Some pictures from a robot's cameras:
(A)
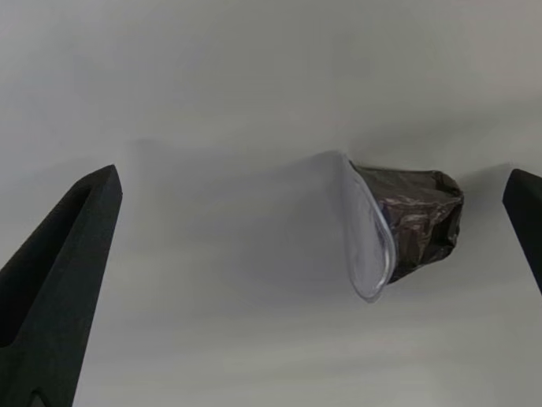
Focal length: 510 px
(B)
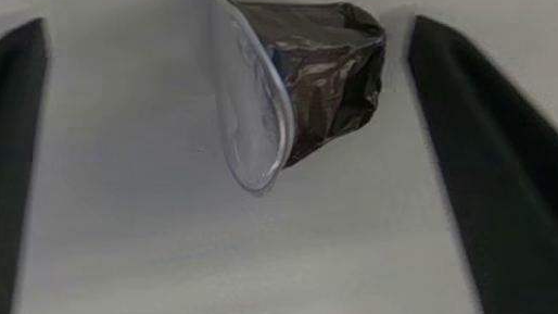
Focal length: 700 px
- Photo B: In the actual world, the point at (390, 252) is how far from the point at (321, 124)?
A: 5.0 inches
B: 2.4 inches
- B
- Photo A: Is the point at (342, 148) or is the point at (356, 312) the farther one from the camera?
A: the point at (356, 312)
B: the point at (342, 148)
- A
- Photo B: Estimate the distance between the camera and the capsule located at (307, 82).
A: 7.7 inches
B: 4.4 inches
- B
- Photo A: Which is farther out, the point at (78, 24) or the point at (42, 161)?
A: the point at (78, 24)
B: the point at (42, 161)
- B
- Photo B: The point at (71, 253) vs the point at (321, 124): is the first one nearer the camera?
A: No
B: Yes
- A
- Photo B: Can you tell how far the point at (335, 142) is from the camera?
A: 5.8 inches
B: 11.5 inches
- A
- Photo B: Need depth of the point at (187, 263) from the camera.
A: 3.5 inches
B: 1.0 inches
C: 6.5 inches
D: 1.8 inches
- C
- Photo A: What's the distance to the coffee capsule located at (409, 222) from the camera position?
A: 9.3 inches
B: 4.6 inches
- B
